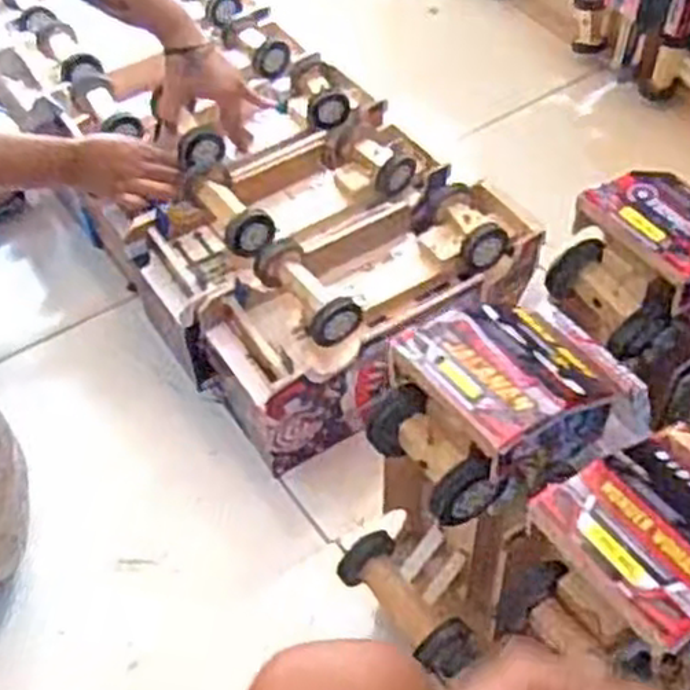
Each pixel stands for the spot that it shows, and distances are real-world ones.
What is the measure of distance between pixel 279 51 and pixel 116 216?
29.3 cm

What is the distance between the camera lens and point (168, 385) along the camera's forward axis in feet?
3.40

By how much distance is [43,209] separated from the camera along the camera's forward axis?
1201 mm

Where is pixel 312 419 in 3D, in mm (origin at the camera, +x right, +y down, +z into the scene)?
(-30, 70, 909)

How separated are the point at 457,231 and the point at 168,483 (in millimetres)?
395

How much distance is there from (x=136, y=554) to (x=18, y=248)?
47.2cm

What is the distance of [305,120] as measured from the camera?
1097 mm

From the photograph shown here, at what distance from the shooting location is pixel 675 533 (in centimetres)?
50.4

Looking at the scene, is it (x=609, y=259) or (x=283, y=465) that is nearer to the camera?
(x=609, y=259)

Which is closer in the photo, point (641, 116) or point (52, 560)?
point (52, 560)

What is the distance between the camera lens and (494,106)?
129.8 centimetres

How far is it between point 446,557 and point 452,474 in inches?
7.48

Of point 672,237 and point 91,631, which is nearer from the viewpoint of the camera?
point 672,237

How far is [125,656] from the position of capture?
2.687ft

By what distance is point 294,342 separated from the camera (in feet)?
3.02

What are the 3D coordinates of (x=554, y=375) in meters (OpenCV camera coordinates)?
(0.125, 0.018, 0.570)

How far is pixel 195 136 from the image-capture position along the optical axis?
0.99 metres

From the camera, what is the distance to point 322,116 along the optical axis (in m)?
1.05

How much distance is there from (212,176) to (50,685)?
18.70 inches

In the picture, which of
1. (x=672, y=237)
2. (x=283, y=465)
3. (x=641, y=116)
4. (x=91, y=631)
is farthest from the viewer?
(x=641, y=116)

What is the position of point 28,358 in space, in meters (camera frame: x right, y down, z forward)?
(-0.341, 0.014, 1.042)

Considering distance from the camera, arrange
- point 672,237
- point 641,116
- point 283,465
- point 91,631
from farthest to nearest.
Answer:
1. point 641,116
2. point 283,465
3. point 91,631
4. point 672,237

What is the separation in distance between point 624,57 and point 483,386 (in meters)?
0.89
